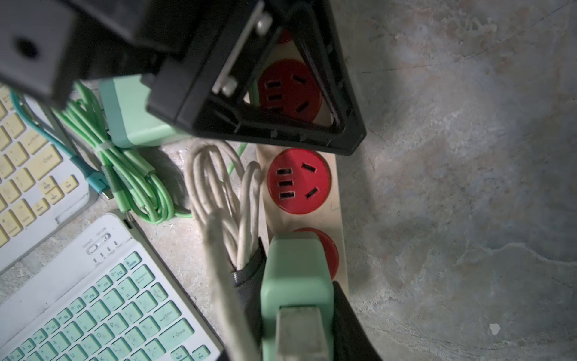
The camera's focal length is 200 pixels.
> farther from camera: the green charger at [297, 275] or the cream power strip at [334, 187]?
the cream power strip
